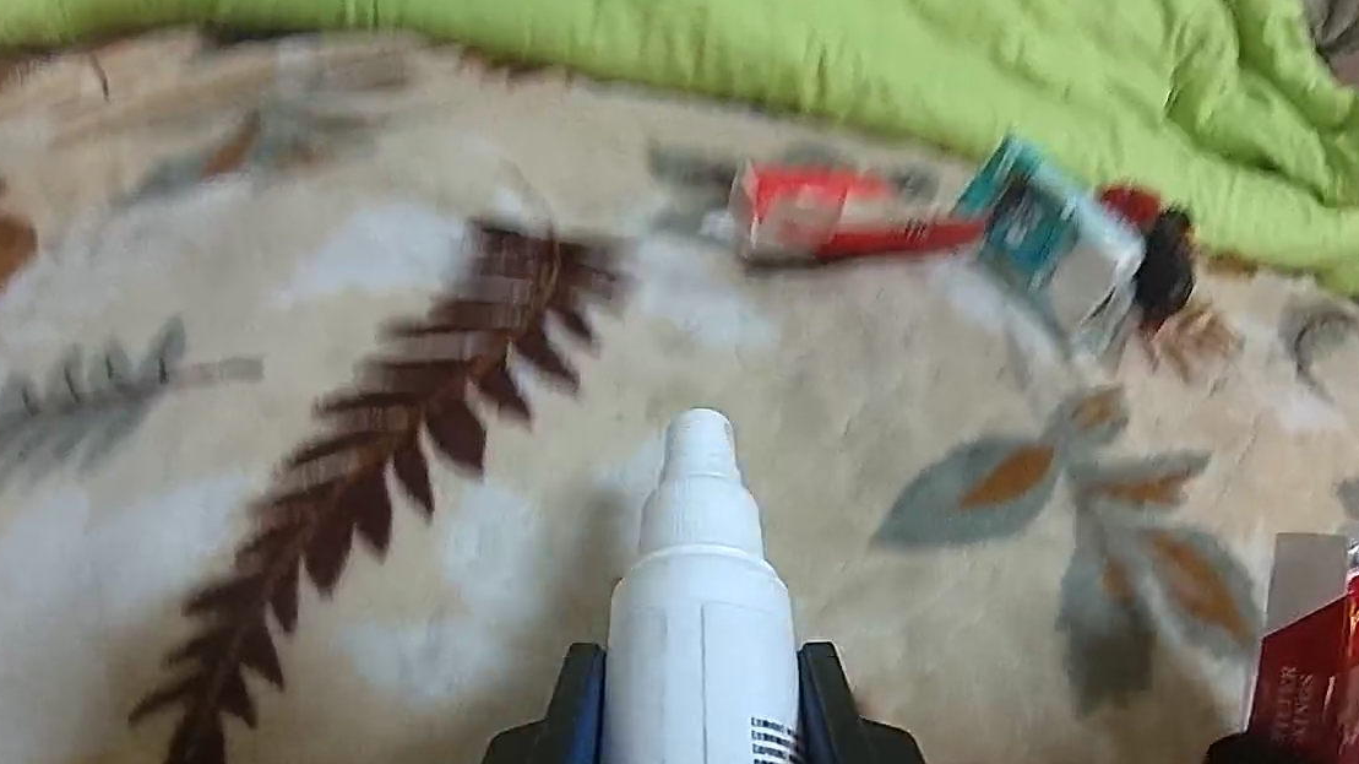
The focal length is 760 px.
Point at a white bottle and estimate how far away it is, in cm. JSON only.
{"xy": [705, 736], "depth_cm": 9.4}
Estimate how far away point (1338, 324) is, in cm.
41.5
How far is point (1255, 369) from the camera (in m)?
0.316
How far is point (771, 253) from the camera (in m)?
0.265
